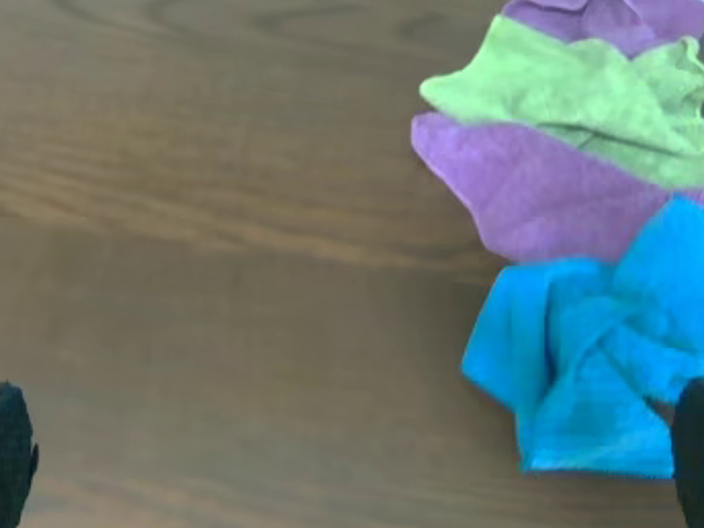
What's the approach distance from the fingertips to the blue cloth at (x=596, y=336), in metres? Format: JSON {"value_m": 0.229}
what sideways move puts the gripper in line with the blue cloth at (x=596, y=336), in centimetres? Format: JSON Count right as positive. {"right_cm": 13.9}
